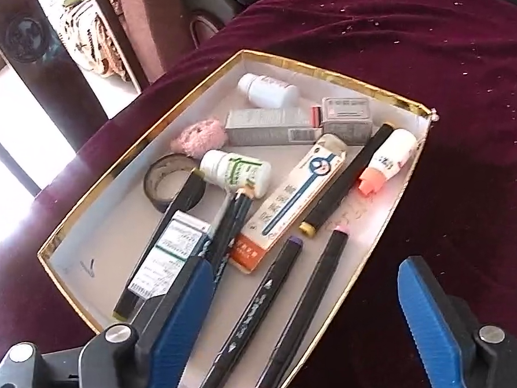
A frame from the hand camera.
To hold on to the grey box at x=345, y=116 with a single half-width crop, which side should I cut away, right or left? left
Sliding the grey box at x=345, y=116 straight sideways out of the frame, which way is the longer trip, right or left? left
